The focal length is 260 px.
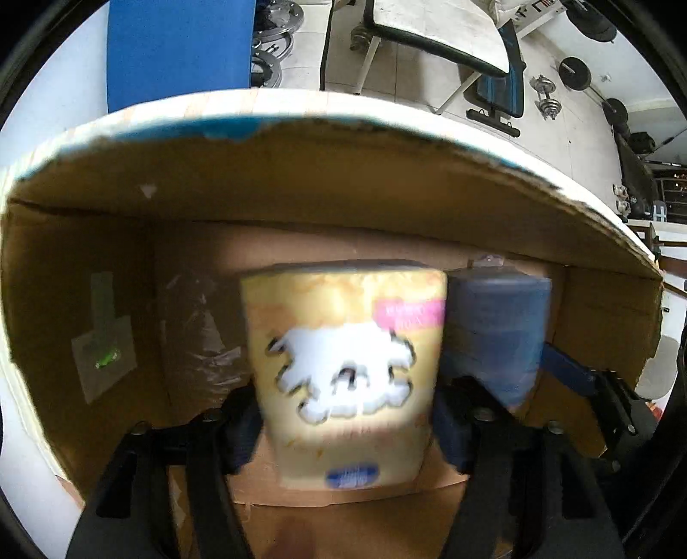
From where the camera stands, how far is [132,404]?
0.10 meters

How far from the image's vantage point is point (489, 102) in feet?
2.59

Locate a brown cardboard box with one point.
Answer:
[300, 193]

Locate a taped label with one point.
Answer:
(102,344)

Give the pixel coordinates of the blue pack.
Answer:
(497, 330)

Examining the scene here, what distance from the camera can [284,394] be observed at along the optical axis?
87mm

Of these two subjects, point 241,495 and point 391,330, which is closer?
point 391,330

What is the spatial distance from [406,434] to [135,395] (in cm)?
14.1

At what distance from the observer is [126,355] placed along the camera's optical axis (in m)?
0.10

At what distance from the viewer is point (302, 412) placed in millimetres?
88

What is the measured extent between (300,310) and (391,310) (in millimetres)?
29

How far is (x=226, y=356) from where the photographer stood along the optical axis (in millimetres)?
146

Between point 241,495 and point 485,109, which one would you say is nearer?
point 241,495

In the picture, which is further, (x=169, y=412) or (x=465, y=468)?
(x=169, y=412)

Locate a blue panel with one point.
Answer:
(180,47)

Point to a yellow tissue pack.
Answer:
(344, 369)

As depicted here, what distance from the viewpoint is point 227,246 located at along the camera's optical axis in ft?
0.44

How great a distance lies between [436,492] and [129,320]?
0.28 m

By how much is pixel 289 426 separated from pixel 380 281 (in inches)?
2.54

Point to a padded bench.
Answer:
[442, 30]

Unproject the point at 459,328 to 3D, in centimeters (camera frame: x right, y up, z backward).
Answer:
(5.4, -1.8, -11.6)

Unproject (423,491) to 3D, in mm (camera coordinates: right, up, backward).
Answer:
(76, -195, -193)

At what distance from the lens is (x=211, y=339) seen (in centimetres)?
14.2
